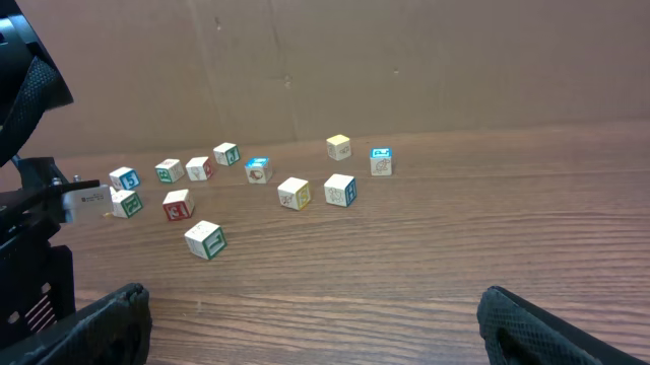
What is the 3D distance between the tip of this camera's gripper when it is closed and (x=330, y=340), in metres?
0.200

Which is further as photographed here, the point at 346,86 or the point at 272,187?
the point at 346,86

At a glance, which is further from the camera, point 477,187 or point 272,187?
point 272,187

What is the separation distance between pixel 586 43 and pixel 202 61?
2.051 feet

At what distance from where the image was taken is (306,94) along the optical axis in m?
0.600

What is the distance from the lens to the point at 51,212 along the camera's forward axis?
225mm

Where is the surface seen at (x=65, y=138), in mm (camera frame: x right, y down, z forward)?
(-586, -98, 745)

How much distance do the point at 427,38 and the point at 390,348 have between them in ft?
1.510

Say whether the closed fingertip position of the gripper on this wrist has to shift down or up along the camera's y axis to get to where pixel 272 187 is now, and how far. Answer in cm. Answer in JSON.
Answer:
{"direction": "up", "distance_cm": 2.6}

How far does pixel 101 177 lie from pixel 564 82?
82.9cm

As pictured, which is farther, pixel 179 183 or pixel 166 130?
pixel 166 130

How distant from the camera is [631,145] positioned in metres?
0.465

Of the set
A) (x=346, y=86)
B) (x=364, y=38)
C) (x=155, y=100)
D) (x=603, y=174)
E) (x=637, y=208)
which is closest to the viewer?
(x=637, y=208)

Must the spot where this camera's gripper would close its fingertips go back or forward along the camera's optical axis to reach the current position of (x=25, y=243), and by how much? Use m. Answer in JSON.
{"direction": "forward", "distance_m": 0.103}

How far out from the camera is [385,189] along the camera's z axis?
45.4 cm

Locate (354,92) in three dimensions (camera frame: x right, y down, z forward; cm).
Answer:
(5.8, -15.7, 58.5)

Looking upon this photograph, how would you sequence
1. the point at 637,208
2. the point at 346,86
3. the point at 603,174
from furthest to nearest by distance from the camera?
the point at 346,86, the point at 603,174, the point at 637,208

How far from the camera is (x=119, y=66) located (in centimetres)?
63.0

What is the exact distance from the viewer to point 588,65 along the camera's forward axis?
0.506 m

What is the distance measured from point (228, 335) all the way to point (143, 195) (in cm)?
34.6

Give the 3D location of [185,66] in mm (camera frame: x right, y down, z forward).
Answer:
(-254, -213, 608)

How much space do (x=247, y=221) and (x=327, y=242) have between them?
0.393 feet

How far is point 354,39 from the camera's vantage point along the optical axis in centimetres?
53.9

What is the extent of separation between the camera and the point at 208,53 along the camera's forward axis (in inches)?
23.14

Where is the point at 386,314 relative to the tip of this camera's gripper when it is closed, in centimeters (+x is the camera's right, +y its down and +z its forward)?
(5.6, 8.1, 18.8)

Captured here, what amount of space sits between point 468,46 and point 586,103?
22.0 centimetres

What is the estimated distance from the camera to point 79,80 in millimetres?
662
